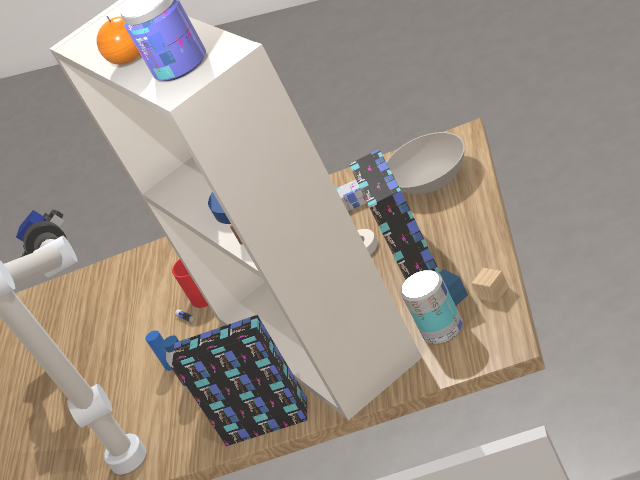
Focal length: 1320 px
- the bowl at (427, 162) or the box at (392, 214) in front: The box.
- the jar at (163, 37) or point (85, 394) in front: The jar at (163, 37).
- point (421, 303) or point (552, 30) in front: Point (421, 303).
- point (187, 107) or point (245, 271) in front: Point (187, 107).
- sensor-to-point (160, 118) distance: 2.34 meters.
- distance the jar at (163, 37) to the box at (392, 214): 0.61 meters.
